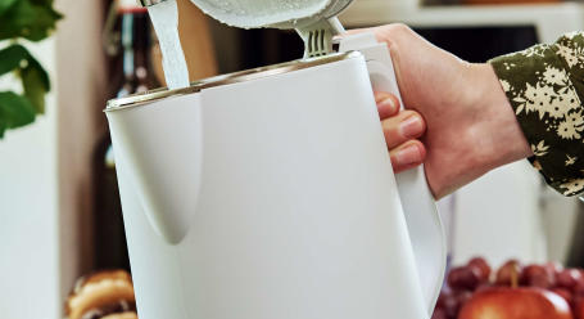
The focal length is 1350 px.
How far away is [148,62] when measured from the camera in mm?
1414

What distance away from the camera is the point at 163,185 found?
596 mm

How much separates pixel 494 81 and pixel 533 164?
5 centimetres

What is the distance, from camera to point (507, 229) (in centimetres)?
168

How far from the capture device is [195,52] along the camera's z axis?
1595 mm

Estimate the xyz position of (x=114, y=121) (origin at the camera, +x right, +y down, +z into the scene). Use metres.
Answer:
(-0.08, -0.02, 0.60)

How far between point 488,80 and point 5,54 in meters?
0.46

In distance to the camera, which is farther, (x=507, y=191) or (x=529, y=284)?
(x=507, y=191)

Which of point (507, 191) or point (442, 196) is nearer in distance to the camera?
point (442, 196)

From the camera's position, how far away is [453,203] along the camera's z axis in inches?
60.1

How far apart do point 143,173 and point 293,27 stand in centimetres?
20

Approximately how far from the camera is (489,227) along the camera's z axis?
168 centimetres

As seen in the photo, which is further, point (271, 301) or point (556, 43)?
point (556, 43)

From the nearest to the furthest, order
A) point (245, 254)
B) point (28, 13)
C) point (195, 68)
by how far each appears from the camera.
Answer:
point (245, 254), point (28, 13), point (195, 68)

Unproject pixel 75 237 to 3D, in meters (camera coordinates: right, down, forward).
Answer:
(-0.22, 0.08, 1.38)

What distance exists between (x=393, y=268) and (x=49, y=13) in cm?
58

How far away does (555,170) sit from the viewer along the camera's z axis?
0.81 metres

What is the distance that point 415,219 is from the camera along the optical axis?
700 mm

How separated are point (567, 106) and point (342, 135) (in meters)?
0.23

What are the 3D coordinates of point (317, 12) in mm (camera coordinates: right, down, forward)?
(14, -81, 741)

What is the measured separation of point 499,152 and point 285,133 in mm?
267

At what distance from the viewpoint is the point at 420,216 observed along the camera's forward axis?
70 centimetres

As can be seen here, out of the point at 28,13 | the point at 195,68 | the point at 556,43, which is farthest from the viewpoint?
the point at 195,68
